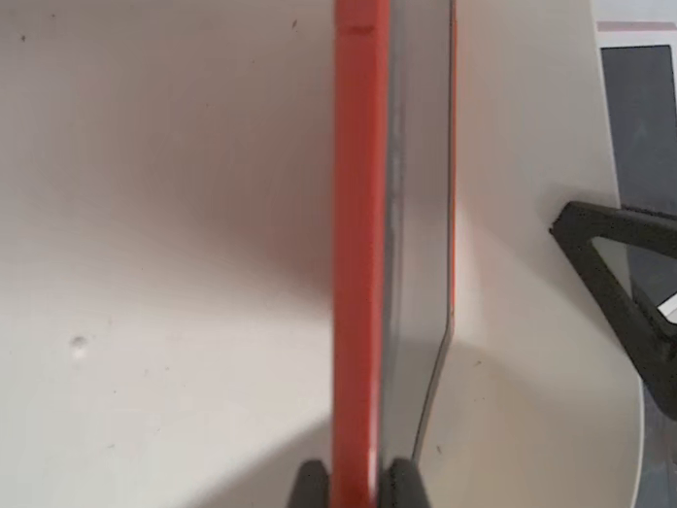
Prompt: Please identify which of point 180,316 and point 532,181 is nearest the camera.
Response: point 180,316

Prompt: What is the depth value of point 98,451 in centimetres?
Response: 19.6

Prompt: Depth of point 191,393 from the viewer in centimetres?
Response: 22.2

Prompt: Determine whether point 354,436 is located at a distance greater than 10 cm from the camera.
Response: no

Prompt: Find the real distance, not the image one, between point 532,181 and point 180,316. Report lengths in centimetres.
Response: 15.5

